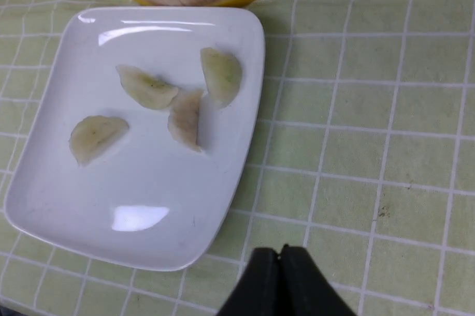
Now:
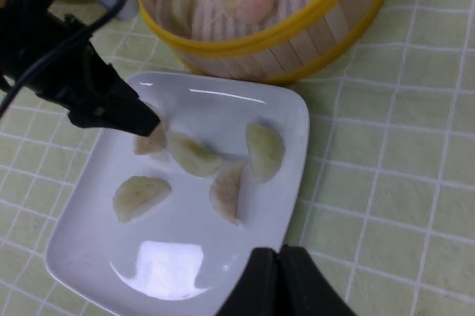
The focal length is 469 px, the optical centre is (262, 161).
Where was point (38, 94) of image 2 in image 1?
moved
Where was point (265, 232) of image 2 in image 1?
[228, 156]
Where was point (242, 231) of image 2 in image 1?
[204, 158]
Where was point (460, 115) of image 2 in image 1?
[414, 15]
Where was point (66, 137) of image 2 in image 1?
[16, 89]
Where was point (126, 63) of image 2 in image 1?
[71, 5]
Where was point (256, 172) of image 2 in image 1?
[214, 97]
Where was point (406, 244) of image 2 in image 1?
[369, 148]
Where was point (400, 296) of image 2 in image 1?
[366, 197]
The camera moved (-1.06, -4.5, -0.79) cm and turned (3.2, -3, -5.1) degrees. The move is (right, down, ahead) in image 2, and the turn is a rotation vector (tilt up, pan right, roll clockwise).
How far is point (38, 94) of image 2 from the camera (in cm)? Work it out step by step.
Match in image 1: it moved, so can't triangulate
Depth by eye ≈ 35.3 cm
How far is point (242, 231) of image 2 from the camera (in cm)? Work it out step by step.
Match in image 1: (204, 158)
Lens distortion: small
Without the rotation = (204, 158) rotated by (-3.2, 3, 5.1) degrees = (228, 180)
Disparity in y = 180 - 231 = -51 px
Pixels from centre = 180 - 161 = 19 px
Depth = (focal length * move down - pixels from centre * move ahead) / disparity = (469 * (-4.5) - 19 * (-0.79)) / (-51) = (-2110.5 - (-15.01)) / (-51) = -2095.49 / (-51) = 41.1 cm
